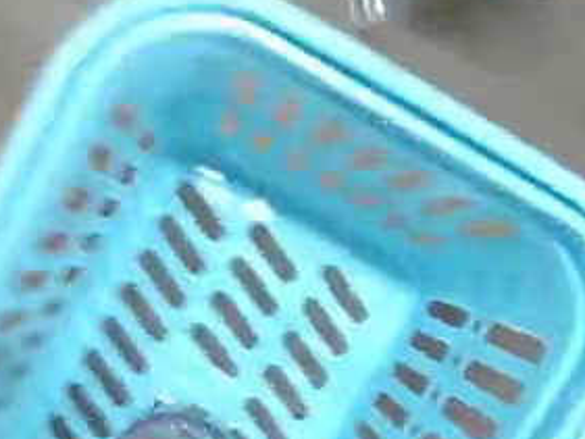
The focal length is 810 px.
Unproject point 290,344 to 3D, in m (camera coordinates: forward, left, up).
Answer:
(0.456, 0.002, -0.071)

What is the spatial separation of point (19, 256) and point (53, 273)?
6.8 centimetres

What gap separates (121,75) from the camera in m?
0.281

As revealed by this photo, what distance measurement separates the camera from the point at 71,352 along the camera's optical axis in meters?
0.440

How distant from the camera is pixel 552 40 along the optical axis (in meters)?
0.474

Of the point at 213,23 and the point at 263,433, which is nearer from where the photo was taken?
the point at 213,23

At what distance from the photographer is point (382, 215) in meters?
0.395

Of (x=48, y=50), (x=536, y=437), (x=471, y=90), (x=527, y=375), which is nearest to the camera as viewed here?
(x=536, y=437)

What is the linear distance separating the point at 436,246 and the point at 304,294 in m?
0.093

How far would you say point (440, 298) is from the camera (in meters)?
0.435

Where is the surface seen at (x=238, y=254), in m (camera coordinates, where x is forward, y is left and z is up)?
(0.452, 0.031, -0.020)

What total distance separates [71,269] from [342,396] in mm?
173

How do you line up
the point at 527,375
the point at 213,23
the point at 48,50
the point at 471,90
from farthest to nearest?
the point at 471,90 → the point at 48,50 → the point at 527,375 → the point at 213,23

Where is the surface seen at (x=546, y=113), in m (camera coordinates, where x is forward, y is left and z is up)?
(0.474, -0.138, 0.056)

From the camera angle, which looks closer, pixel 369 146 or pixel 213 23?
pixel 213 23

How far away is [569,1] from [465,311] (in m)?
0.189

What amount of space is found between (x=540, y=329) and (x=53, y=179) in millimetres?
197

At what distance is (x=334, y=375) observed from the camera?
45.9 cm

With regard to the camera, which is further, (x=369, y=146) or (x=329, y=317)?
(x=329, y=317)

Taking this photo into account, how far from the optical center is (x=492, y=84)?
0.470 metres

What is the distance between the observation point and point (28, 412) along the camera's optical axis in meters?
0.436

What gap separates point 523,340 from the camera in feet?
1.114

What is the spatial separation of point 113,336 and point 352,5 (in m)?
0.223
